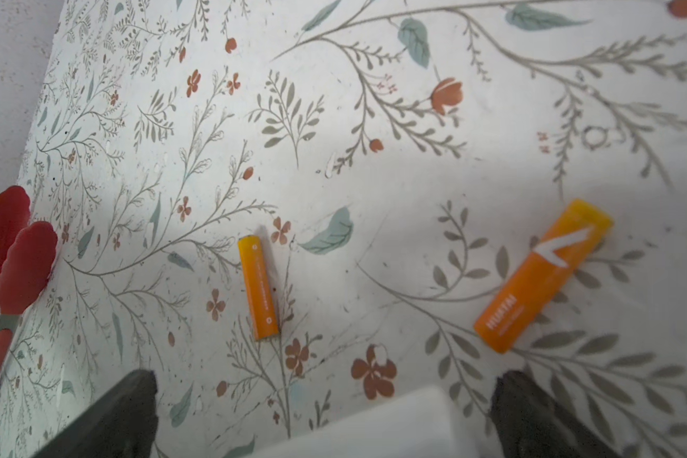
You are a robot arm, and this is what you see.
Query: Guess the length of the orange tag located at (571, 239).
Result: Around 4.2 centimetres
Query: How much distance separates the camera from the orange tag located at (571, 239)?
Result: Around 8.9 centimetres
